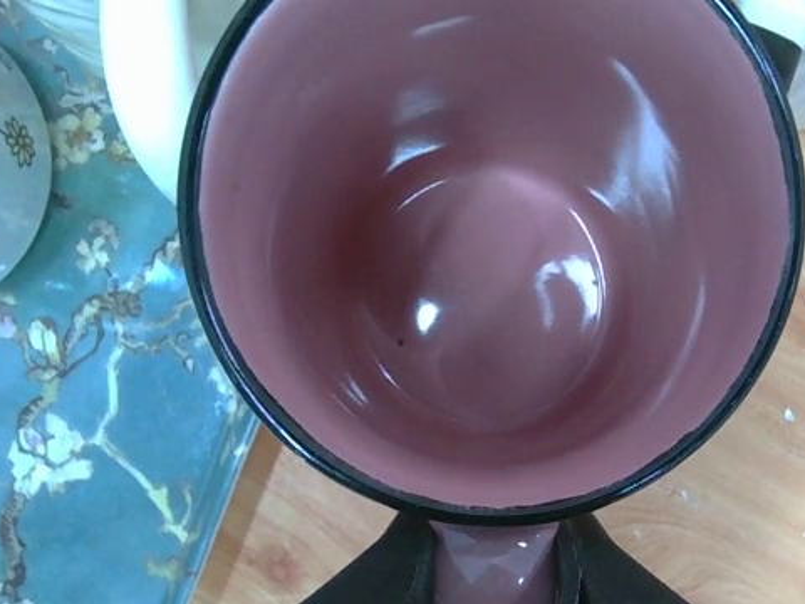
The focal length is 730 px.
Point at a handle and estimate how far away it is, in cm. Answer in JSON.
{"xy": [148, 66], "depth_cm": 13.2}
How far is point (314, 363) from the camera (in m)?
0.12
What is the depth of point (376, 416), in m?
0.12
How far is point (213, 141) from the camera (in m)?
0.10
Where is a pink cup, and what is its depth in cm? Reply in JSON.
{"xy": [493, 177], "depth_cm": 13.1}
